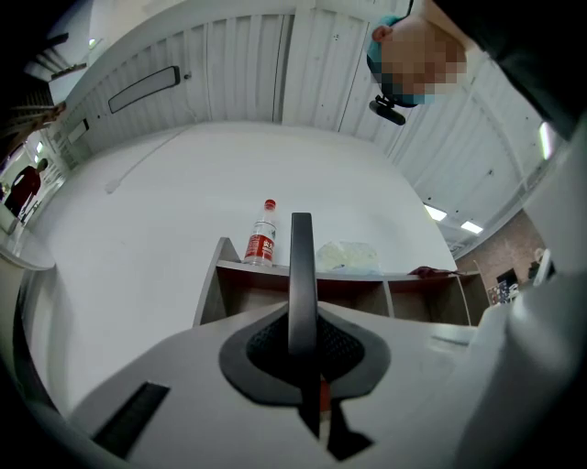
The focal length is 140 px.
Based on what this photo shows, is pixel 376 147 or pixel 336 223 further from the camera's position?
pixel 376 147

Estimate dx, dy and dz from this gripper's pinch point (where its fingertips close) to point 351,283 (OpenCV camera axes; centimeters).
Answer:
(9.5, 3.8, 12.7)

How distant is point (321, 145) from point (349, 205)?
2.207ft

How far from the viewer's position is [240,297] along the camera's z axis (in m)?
0.30

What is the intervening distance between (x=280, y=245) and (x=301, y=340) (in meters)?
0.33

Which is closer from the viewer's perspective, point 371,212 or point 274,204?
point 274,204

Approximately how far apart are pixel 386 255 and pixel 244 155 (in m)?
0.84

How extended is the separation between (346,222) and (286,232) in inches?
8.92

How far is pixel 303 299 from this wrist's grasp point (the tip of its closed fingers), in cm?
3.2

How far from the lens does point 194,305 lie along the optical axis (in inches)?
10.44

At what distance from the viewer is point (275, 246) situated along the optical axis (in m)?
0.39

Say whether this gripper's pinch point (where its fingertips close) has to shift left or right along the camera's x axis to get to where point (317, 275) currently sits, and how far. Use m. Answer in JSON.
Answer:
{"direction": "right", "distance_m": 0.028}

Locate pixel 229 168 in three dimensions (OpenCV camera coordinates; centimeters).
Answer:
(-32.0, -32.0, 59.8)

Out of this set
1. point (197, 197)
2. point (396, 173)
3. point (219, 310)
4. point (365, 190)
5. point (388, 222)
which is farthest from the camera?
point (396, 173)

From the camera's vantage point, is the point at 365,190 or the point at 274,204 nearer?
the point at 274,204

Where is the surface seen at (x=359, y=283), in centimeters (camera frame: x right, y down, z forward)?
(11.9, 9.3, 23.7)

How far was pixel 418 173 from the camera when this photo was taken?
1459mm

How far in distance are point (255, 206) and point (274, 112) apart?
1331 mm

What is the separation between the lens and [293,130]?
1.09m

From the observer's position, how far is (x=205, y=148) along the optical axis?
71.6 centimetres

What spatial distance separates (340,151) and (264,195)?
774mm

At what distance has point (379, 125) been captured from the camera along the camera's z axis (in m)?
1.15

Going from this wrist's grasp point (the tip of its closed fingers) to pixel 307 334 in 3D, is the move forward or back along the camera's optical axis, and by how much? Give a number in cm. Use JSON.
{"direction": "back", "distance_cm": 3.6}

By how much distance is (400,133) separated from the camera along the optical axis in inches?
45.07

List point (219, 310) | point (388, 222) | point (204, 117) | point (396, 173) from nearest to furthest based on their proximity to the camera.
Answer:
point (219, 310), point (388, 222), point (396, 173), point (204, 117)

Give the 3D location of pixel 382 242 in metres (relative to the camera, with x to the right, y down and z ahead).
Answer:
(0.323, 0.032, 0.465)

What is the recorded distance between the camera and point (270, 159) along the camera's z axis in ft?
2.25
